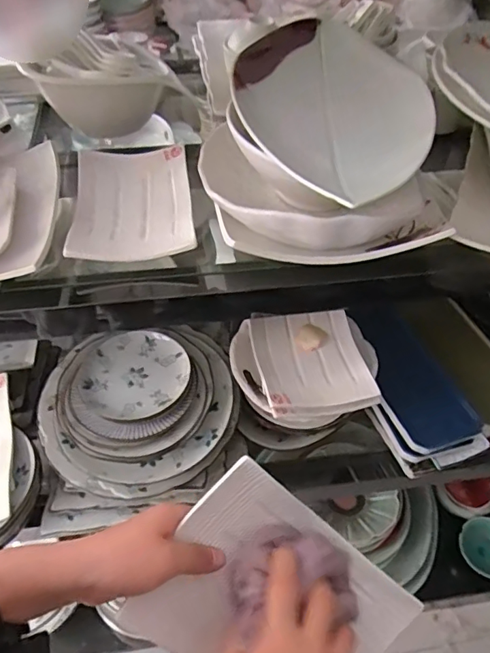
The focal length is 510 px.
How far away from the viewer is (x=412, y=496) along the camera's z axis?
111.5 cm

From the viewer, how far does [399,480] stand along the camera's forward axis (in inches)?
32.05

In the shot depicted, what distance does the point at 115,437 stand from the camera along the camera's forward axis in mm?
656

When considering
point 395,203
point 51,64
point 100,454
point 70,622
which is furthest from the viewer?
point 70,622

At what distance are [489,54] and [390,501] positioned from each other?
844 millimetres

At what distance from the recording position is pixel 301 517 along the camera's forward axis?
0.41m

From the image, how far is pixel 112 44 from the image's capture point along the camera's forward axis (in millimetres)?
799

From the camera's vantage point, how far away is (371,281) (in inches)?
24.08

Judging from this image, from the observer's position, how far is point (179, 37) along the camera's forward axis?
6.374 ft

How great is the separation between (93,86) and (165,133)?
0.38m

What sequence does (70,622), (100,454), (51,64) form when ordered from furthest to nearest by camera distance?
(70,622) > (51,64) > (100,454)

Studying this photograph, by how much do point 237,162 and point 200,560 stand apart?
1.565 ft

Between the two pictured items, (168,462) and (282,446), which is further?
(282,446)

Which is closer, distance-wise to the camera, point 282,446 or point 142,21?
point 282,446

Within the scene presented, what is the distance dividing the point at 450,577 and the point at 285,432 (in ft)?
2.52

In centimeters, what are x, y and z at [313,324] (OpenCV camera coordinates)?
(9.9, -0.2, 74.0)

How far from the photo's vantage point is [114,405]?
683 millimetres

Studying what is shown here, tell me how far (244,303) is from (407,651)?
3.526 ft

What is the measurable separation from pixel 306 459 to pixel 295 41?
0.63m

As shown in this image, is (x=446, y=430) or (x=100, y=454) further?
(x=446, y=430)

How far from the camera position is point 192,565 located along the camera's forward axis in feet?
1.20

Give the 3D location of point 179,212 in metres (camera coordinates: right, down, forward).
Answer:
(-0.082, -0.142, 0.634)

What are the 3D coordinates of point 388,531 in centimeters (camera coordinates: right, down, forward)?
(30.4, 43.4, 107.8)
